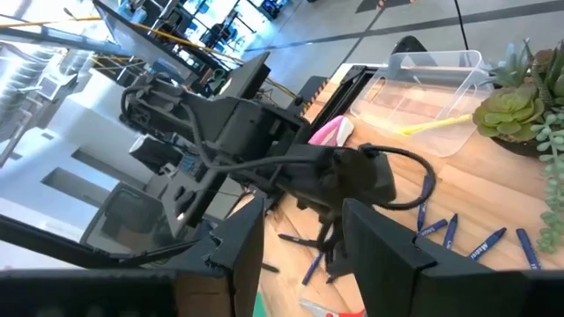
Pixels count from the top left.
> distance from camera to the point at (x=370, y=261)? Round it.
I'd say 8 centimetres.
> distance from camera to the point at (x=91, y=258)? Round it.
I'd say 62 centimetres.
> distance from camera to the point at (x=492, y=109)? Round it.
I'd say 32 centimetres.
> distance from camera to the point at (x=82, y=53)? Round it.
I'd say 436 centimetres.
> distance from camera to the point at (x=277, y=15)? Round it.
I'd say 539 centimetres.
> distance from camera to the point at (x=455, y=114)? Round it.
I'd say 45 centimetres.
